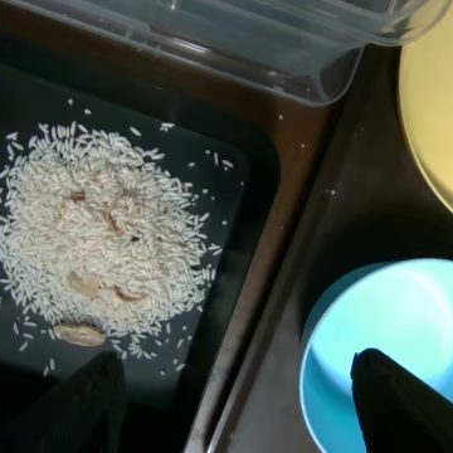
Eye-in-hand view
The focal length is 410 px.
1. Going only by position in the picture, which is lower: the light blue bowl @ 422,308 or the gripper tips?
the gripper tips
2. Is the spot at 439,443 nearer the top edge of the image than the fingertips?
no
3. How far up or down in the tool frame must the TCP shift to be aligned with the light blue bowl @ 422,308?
7.8 cm down
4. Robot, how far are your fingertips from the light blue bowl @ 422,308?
18.5 cm
